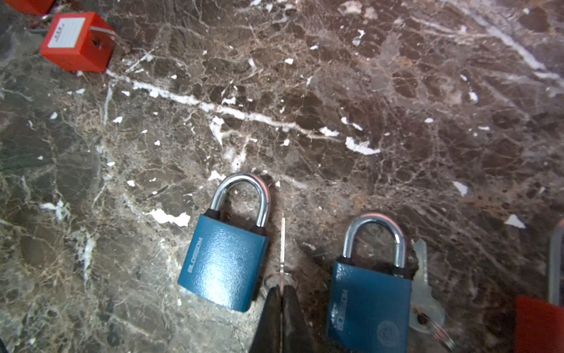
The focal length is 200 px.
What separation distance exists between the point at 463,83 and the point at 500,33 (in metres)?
0.04

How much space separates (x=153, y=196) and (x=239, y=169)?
0.07 m

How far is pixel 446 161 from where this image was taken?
11.6cm

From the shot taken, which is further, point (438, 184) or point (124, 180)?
point (124, 180)

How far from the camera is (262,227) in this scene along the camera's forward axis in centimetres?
11.6

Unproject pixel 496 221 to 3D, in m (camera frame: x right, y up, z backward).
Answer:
(0.115, -0.020, -0.106)

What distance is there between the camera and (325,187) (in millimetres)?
124

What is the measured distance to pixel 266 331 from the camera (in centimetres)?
6.7

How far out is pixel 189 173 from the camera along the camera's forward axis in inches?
5.60

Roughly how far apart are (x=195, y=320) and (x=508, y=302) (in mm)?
168

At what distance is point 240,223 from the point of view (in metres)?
0.13

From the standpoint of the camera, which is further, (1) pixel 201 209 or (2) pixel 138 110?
(2) pixel 138 110

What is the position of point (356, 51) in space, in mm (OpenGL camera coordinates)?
(54, 85, -139)

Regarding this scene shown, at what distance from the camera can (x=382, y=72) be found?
5.24 inches

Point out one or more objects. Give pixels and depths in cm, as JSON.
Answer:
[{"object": "thin silver key", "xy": [283, 241], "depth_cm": 12.0}, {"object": "blue metal padlock", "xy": [223, 263], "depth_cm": 10.9}]

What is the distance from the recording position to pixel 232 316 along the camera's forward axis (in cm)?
11.9

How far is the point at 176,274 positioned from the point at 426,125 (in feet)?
0.59

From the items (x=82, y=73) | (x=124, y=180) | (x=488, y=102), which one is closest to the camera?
(x=488, y=102)
